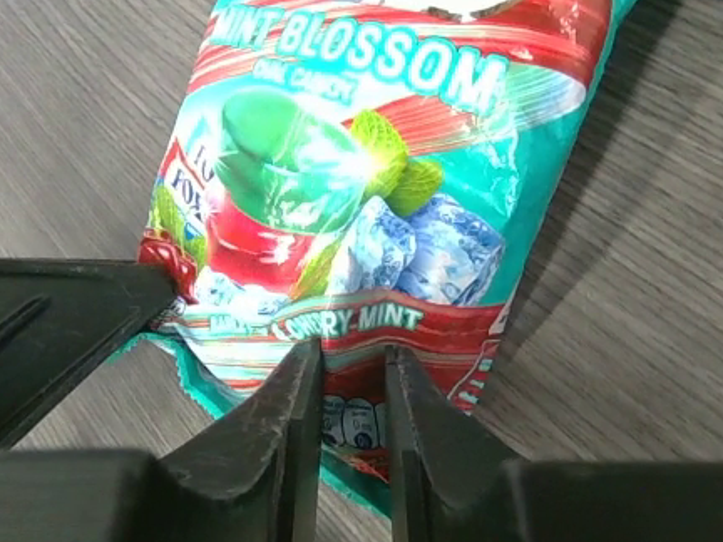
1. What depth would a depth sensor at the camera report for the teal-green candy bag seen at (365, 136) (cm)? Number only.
14.3
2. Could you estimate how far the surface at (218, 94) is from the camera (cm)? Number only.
17.5
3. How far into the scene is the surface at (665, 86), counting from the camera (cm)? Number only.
14.5
